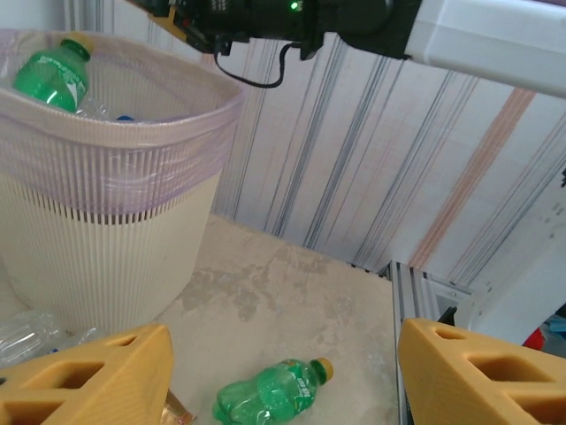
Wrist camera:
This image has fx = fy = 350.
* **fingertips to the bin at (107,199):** 25cm
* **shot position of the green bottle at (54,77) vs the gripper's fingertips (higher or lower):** higher
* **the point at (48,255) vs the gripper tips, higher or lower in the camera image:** higher
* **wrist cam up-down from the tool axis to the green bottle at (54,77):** 4cm up
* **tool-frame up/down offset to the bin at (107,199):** 5cm down
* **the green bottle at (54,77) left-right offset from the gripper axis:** 25cm left
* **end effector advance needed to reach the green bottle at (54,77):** 32cm
